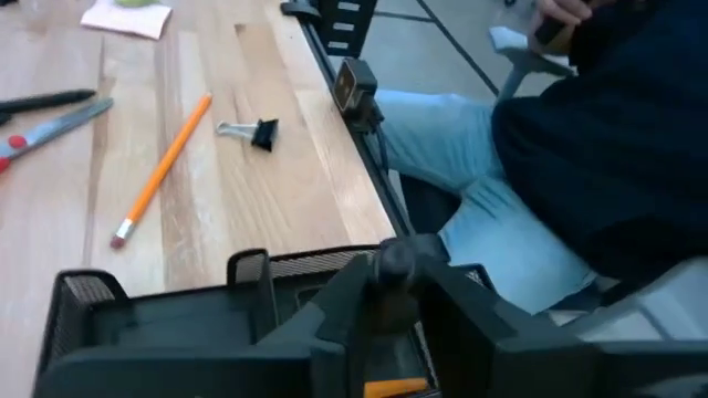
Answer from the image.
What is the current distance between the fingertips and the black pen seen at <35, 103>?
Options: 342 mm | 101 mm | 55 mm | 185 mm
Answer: 342 mm
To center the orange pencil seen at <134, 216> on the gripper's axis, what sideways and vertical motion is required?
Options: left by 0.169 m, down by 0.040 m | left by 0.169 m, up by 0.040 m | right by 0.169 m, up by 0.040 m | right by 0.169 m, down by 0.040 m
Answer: left by 0.169 m, down by 0.040 m
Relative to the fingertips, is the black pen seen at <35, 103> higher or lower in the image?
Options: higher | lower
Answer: higher
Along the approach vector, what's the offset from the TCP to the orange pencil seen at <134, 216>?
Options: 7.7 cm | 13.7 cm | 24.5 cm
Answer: 13.7 cm
